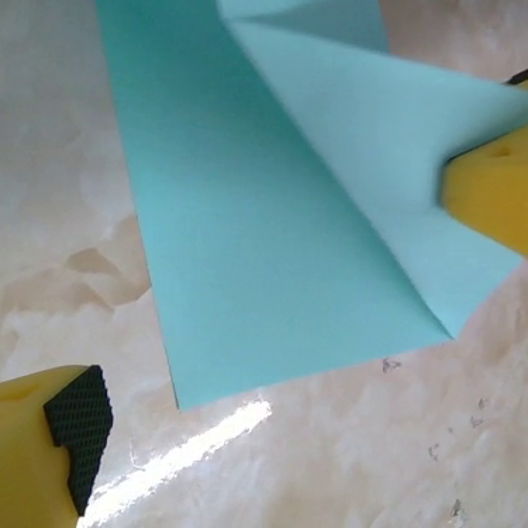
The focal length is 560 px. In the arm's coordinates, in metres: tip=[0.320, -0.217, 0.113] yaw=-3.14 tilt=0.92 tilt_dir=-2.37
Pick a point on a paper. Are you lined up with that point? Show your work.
Paper: pixel (248, 233)
Going straight down, the gripper lands at: (98, 339)
Offset right in the image ≈ 0.052 m
Offset up in the image ≈ 0.034 m
Image right, in the arm's axes = (cos(yaw), sin(yaw)) = (cos(-3.14), sin(-3.14)) = (-1.000, -0.002)
Image up, in the arm's axes = (-sin(yaw), cos(yaw)) = (0.002, -1.000)
Move = offset right * image right + offset up * image up = 0.052 * (-1.000, -0.002) + 0.034 * (0.002, -1.000) = (-0.052, -0.034) m
Target = tip + move = (0.320, -0.217) + (-0.052, -0.034) = (0.268, -0.251) m
Length of the move = sqrt((-0.052)^2 + (-0.034)^2) = 0.062 m
Lined up (within 0.02 m)? 0.062 >= 0.02, so no
